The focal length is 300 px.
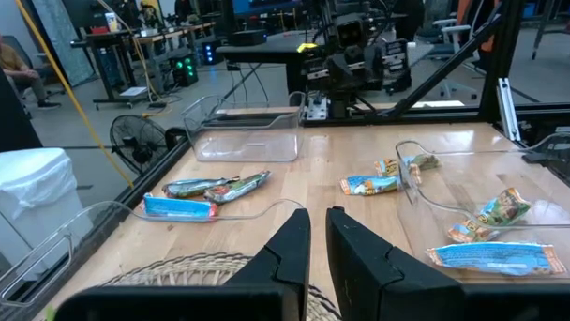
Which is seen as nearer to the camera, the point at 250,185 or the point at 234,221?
the point at 234,221

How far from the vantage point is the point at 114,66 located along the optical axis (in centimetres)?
383.8

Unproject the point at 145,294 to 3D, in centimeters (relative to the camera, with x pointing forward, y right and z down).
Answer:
(3.4, -1.6, 1.5)

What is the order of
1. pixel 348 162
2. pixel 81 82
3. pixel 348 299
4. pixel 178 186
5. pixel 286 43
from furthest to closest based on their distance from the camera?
pixel 81 82
pixel 286 43
pixel 348 162
pixel 178 186
pixel 348 299

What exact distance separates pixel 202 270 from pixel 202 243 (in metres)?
0.059

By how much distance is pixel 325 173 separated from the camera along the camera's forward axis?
592 millimetres

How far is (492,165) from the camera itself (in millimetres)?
567

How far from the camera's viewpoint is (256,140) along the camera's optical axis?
0.713 m

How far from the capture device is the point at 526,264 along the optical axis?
1.129 feet

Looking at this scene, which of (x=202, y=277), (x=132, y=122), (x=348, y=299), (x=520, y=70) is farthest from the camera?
(x=520, y=70)

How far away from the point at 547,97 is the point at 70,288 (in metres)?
3.891

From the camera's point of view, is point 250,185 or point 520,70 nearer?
point 250,185

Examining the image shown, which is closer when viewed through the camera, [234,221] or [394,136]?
[234,221]

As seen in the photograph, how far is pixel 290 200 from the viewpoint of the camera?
0.521 meters

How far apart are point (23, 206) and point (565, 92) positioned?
4.345 meters

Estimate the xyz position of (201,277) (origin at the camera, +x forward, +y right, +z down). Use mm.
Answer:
(383, -107, 148)

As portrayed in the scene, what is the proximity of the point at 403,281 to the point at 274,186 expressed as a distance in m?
0.511

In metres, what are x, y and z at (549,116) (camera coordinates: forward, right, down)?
(0.726, 0.642, -0.106)

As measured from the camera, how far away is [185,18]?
4.558 metres

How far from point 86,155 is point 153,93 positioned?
4.435 feet

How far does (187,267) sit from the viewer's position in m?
0.399

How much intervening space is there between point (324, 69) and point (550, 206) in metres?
0.419

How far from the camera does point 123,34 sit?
139.22 inches
